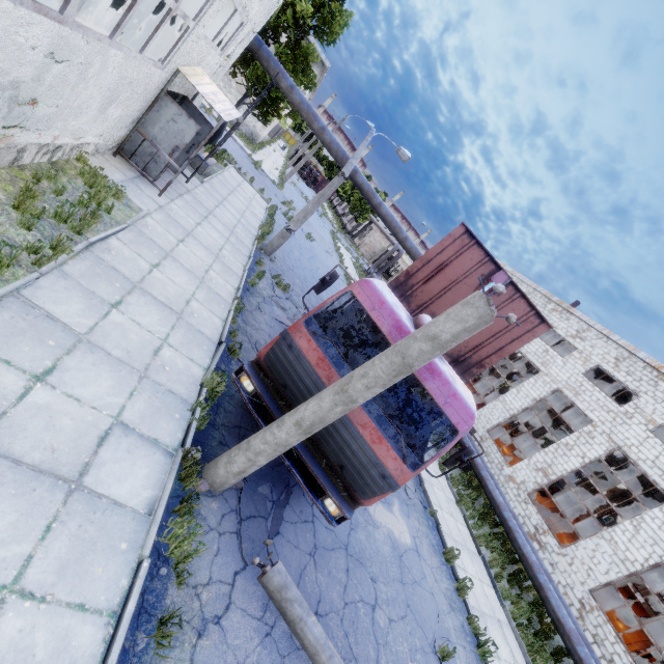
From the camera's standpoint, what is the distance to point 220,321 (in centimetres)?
829

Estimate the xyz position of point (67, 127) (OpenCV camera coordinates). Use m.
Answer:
(-5.23, -4.06, 6.58)

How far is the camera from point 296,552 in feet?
18.3

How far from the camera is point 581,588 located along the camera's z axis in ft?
47.6

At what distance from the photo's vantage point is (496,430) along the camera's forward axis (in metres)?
24.5

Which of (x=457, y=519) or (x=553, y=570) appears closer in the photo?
(x=457, y=519)

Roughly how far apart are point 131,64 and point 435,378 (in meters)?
8.49

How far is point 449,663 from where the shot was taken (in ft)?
22.5

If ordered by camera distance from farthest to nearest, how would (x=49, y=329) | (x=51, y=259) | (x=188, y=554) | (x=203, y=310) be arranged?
(x=203, y=310), (x=51, y=259), (x=49, y=329), (x=188, y=554)

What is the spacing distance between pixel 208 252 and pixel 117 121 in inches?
146

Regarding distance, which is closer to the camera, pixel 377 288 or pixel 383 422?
pixel 383 422

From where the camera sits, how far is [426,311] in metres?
8.23

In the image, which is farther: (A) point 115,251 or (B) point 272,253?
(B) point 272,253

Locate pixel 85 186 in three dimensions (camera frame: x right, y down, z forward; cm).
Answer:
(-550, -326, 741)

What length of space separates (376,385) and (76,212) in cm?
630

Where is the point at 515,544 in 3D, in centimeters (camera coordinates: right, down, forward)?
(737, 854, 1337)

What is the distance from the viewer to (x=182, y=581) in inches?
152

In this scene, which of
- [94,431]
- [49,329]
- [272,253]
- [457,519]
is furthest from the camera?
[272,253]

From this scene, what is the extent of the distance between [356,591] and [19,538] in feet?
17.5

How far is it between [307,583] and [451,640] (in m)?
4.72

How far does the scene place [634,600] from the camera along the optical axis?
2253cm

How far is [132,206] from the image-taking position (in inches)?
331

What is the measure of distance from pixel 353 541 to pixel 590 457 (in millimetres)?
16699
